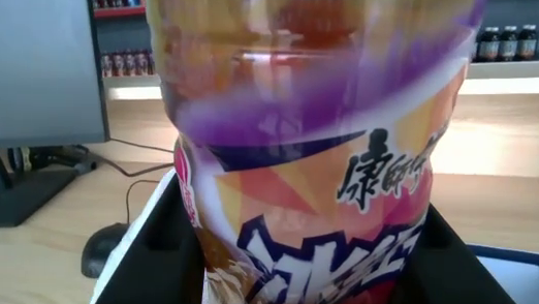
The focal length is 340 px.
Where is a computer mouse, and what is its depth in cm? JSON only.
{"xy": [104, 239], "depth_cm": 41.9}
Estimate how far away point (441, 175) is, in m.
0.58
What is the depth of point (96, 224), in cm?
51.6
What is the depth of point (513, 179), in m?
0.55
